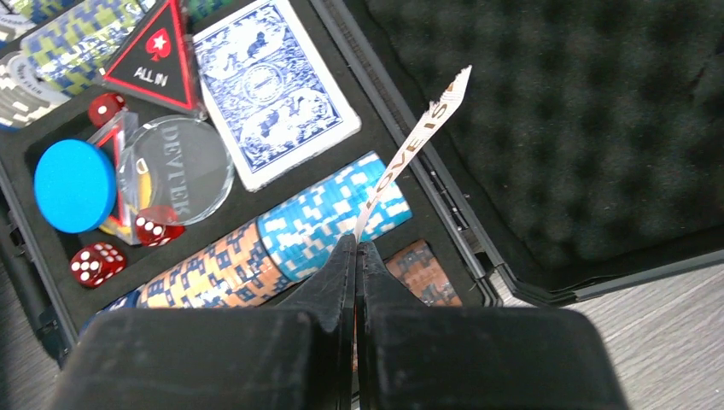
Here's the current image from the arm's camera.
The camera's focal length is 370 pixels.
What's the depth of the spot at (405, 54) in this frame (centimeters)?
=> 19.3
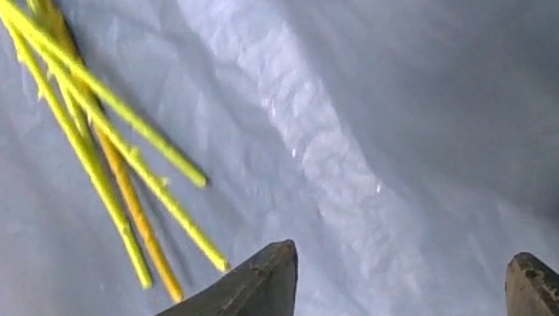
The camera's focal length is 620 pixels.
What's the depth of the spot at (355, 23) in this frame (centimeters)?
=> 20.3
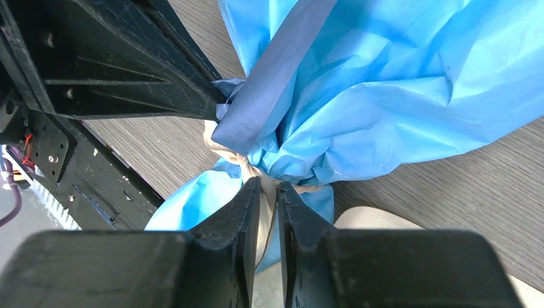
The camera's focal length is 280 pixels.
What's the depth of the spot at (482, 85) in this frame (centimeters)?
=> 11.7
